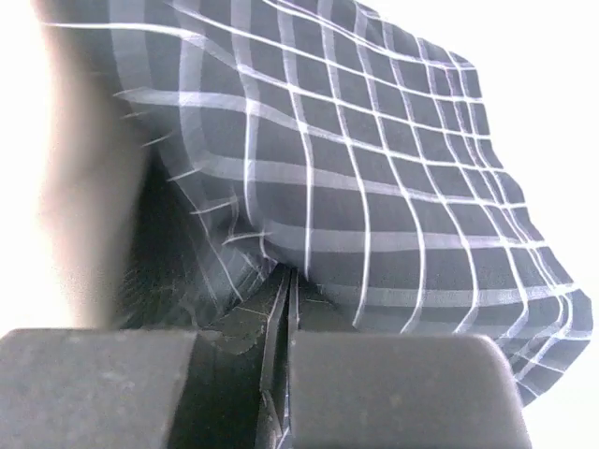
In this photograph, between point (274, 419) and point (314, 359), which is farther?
point (274, 419)

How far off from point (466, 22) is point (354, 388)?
24.0 centimetres

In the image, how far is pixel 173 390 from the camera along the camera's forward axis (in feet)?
0.100

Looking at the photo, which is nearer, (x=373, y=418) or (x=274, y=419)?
(x=373, y=418)

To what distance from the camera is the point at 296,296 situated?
10.2 centimetres

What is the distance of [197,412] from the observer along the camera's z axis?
36 millimetres

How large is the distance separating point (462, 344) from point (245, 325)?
0.057 meters

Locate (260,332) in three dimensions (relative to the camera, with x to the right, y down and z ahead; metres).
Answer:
(-0.010, 0.023, 0.077)

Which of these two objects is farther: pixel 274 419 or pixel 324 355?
pixel 274 419

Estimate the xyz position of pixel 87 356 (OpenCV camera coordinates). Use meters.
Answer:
(-0.020, 0.012, 0.032)

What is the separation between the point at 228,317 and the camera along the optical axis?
87 millimetres

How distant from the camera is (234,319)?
0.281 ft

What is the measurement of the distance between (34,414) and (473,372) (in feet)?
0.120

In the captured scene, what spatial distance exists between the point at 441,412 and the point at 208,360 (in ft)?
0.075

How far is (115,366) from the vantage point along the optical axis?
32 mm

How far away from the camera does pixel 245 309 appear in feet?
0.306

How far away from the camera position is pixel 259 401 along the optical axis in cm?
5.9

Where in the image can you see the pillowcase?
(374, 187)
